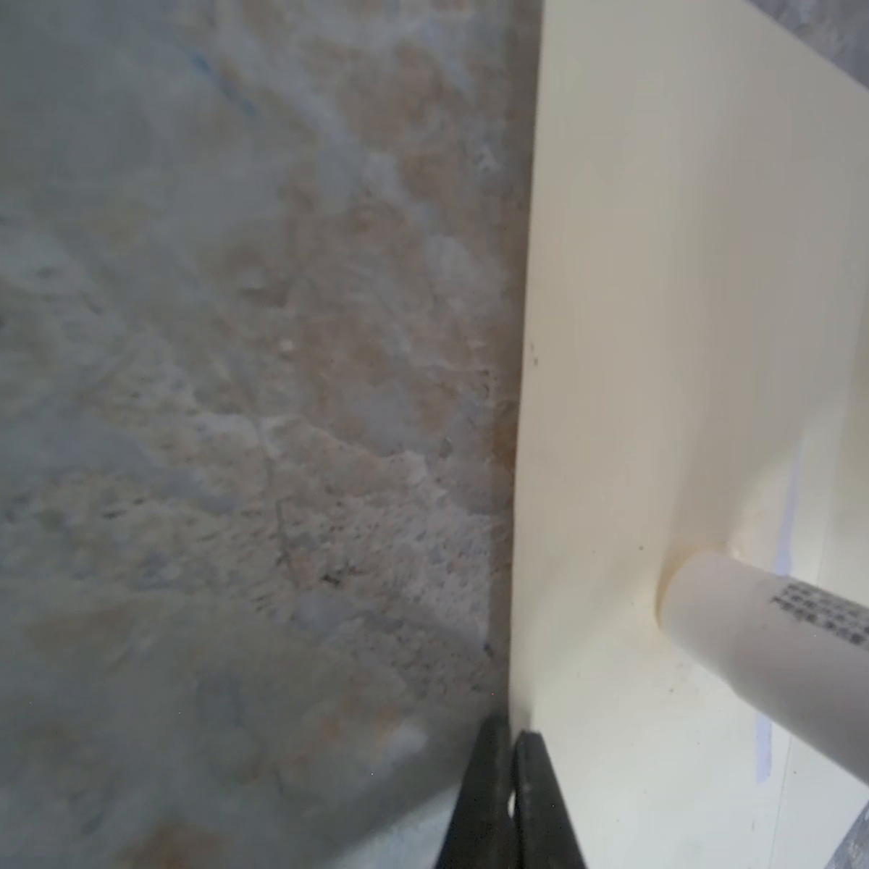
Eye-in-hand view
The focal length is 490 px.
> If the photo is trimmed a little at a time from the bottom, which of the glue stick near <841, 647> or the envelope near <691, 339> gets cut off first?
The glue stick
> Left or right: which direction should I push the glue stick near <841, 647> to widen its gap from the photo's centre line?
Right
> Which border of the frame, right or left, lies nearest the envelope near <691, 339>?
Right
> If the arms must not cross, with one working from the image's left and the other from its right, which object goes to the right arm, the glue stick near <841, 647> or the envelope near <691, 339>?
The glue stick
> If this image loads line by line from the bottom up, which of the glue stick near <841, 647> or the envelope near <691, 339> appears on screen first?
The glue stick
